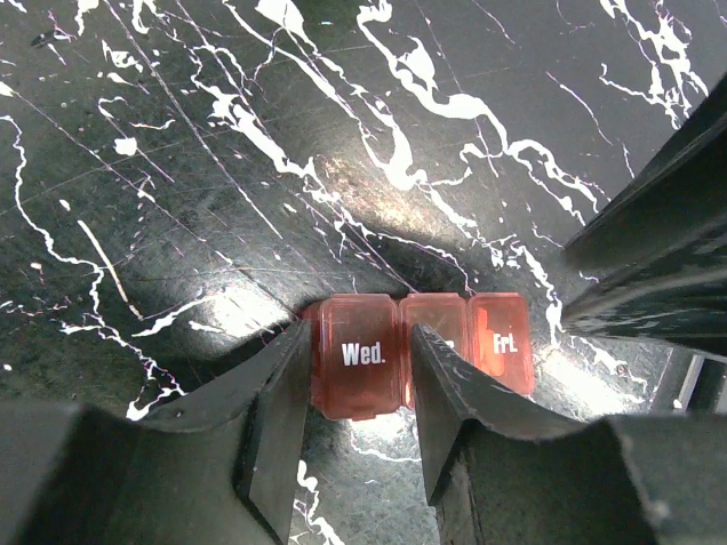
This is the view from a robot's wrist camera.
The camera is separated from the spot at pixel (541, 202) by 8.4 inches.
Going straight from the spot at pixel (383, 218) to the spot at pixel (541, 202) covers 3.3 inches.
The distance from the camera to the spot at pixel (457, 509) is 3.1 inches.
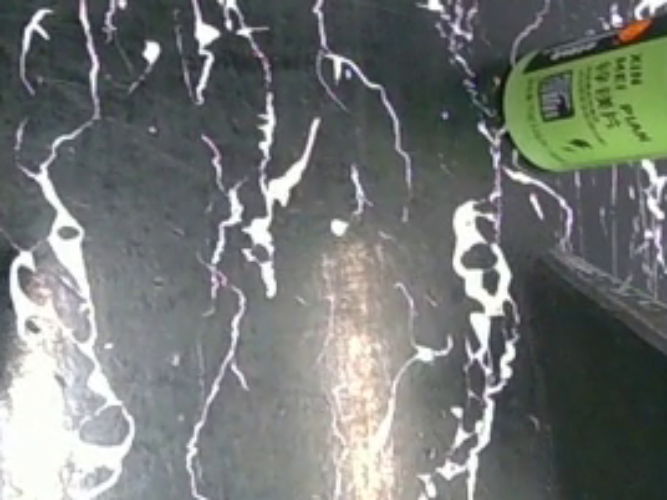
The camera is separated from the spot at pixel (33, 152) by 11.5 inches.
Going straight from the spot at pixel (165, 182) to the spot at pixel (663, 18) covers 6.8 inches.
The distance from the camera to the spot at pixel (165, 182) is 12.4 inches.
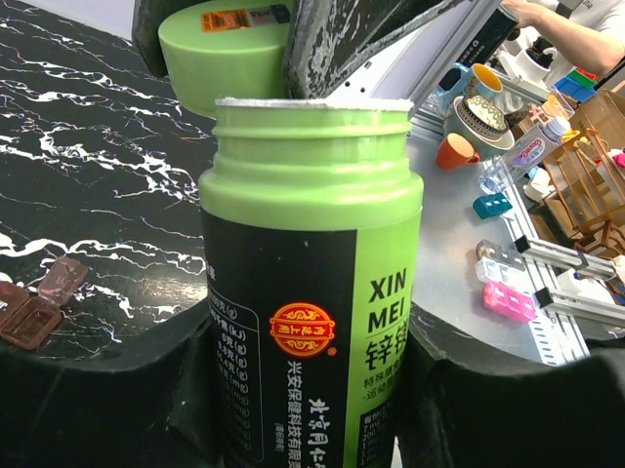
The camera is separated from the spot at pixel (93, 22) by 22.9 inches.
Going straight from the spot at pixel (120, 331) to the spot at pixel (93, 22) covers 19.7 inches.
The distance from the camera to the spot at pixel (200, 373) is 3.6 inches.
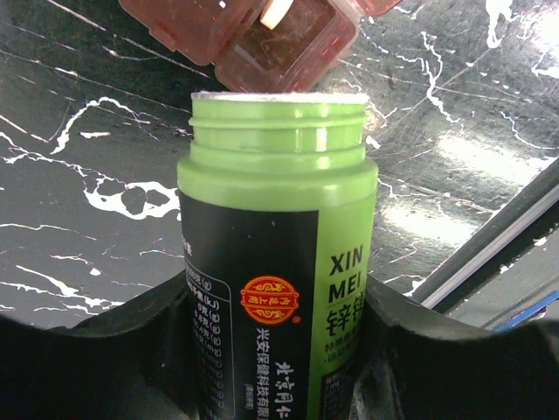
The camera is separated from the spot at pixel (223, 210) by 2.9 inches.
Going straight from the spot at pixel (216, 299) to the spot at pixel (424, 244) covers 6.0 inches.
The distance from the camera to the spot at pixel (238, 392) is 3.4 inches.
